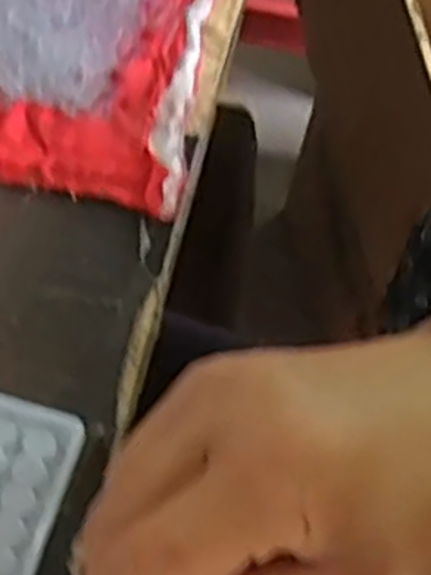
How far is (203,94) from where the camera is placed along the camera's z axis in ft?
1.381

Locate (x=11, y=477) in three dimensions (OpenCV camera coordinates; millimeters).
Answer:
(-76, 70, 330)

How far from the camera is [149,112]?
0.411 meters

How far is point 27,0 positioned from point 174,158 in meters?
0.101

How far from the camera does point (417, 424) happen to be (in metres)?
0.223

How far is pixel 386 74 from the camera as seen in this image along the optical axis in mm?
922

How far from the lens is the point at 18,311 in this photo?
1.209 feet

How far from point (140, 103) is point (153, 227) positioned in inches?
2.37

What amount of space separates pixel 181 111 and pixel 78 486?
0.173 m

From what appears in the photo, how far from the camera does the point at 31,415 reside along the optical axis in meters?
0.340

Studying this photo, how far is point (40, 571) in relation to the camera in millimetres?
321

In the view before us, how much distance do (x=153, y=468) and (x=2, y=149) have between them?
0.220 metres

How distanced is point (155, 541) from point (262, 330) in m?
0.810

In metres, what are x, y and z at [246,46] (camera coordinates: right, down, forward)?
(0.038, -0.321, 1.296)

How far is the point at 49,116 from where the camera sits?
405 millimetres

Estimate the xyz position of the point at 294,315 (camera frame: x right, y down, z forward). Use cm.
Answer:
(8.5, 3.2, 101.3)

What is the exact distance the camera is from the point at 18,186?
0.392 meters
